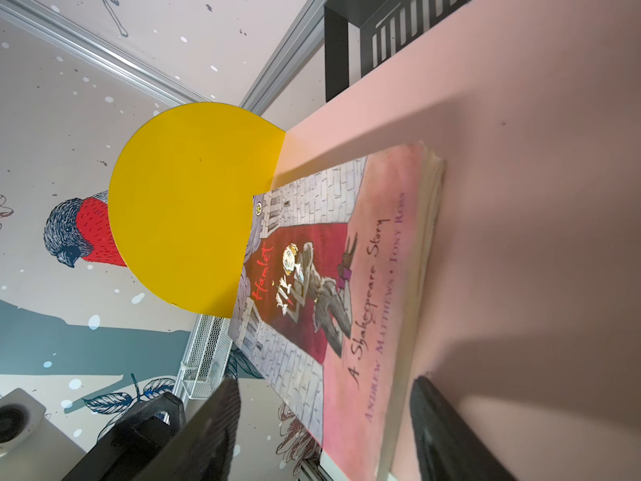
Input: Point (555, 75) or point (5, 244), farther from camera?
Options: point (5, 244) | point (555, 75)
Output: point (5, 244)
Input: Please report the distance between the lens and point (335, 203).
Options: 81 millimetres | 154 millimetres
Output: 154 millimetres
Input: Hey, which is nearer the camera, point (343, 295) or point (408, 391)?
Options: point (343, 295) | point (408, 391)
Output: point (408, 391)
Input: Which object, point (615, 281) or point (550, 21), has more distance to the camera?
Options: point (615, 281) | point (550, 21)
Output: point (550, 21)
